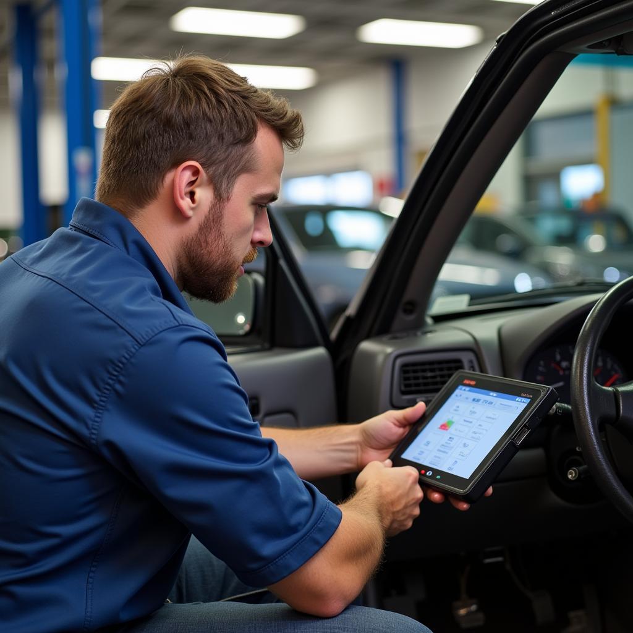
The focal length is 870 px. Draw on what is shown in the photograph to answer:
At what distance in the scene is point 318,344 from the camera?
8.57 ft

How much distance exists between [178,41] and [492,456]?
1445 centimetres

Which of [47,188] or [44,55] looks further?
[47,188]

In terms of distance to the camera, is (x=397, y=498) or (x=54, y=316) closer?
(x=54, y=316)

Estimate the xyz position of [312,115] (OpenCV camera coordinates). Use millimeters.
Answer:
(-98, -4897, 21219)

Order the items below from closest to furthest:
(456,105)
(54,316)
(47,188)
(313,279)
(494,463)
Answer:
(54,316) < (494,463) < (456,105) < (313,279) < (47,188)

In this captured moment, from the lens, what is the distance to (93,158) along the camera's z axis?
799 cm

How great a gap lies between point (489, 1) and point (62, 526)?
41.9 ft

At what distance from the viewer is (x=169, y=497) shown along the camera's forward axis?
128cm

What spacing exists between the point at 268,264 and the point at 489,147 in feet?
2.54

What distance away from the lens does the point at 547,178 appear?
15594mm

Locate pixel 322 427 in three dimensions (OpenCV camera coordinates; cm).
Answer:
(2, 27, 214)

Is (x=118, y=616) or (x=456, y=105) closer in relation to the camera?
(x=118, y=616)

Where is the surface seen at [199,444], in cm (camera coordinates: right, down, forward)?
(-17, 19, 129)

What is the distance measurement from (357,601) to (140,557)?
3.25 feet

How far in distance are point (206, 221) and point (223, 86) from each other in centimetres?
25

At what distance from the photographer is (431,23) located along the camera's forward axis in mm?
14219

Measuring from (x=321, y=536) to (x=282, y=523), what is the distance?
84mm

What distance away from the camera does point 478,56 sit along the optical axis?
51.5 ft

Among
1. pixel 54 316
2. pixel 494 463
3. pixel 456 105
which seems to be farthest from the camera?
pixel 456 105

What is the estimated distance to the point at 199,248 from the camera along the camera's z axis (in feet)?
5.02

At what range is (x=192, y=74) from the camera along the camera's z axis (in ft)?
5.15

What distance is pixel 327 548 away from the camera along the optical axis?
1.39m
